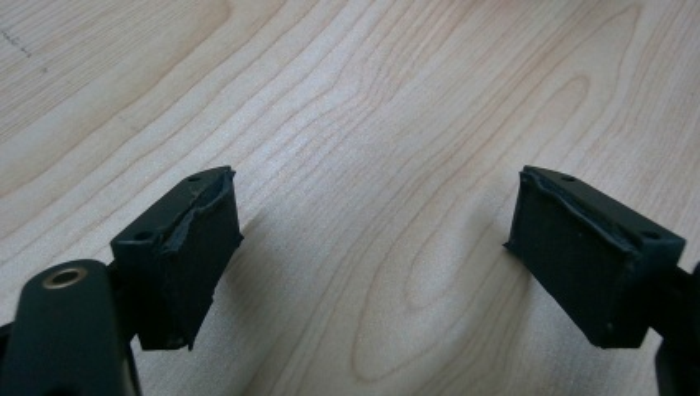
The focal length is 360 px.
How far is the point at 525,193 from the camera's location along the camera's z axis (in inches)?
3.48

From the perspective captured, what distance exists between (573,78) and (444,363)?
107 millimetres

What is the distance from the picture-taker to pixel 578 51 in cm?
13.2

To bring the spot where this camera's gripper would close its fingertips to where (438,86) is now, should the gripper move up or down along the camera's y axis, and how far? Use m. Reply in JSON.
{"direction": "up", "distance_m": 0.034}

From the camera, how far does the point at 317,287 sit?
0.327ft

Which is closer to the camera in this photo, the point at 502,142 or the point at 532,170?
the point at 532,170

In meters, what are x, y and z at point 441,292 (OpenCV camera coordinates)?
(0.025, 0.026, 0.100)

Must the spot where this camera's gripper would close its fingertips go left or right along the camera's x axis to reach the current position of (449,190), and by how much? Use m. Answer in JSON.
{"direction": "right", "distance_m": 0.026}

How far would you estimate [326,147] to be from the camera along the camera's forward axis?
0.117 metres

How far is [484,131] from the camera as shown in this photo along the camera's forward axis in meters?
0.117

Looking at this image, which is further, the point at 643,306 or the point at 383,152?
the point at 383,152

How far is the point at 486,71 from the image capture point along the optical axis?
0.127m

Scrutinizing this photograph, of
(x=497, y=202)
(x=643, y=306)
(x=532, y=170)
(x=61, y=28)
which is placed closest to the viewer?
(x=643, y=306)

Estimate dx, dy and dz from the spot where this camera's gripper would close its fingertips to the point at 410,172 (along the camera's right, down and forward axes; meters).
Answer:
(0.014, -0.004, 0.006)

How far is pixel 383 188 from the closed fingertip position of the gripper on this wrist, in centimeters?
0.7

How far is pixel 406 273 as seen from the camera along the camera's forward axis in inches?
4.00

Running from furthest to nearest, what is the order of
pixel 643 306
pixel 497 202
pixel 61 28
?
pixel 61 28 > pixel 497 202 > pixel 643 306

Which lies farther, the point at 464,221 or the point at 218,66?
the point at 218,66

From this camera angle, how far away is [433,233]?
0.348 feet

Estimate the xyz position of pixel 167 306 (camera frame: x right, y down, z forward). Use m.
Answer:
(-0.033, 0.020, 0.065)

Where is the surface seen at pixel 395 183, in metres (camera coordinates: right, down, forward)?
(0.014, -0.004, 0.112)

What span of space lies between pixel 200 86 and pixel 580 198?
0.393 feet

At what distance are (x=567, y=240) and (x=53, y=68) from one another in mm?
172

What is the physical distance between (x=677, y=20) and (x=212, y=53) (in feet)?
0.588

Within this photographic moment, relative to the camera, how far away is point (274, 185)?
0.112 metres

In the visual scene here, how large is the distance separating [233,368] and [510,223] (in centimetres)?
8.8

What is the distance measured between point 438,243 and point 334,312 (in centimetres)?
3.6
